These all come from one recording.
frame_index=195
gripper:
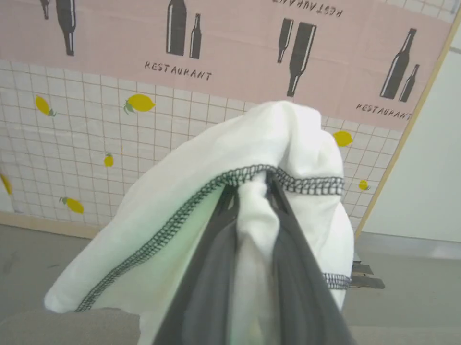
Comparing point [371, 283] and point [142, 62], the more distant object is point [371, 283].
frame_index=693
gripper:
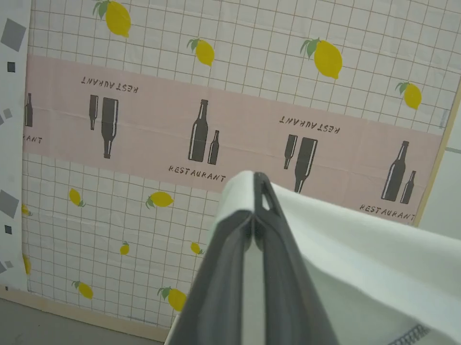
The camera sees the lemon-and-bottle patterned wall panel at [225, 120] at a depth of 68.5 centimetres.
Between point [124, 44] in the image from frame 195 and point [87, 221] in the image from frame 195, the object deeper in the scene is point [87, 221] in the image from frame 195.
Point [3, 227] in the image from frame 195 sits 91.8 centimetres from the camera.
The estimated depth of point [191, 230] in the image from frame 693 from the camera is 77.3 centimetres.
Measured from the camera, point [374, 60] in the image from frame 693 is 61.2 centimetres away.
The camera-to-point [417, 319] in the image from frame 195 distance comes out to 81.1 centimetres.
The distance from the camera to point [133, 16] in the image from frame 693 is 64.4 centimetres.
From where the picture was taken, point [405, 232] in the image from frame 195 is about 110.6 centimetres away.
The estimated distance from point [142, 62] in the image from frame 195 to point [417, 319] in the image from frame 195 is 125.1 centimetres.
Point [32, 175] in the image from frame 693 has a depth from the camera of 78.6 centimetres.
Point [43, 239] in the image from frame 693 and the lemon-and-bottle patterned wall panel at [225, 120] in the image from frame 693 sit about 75.6 centimetres from each other.
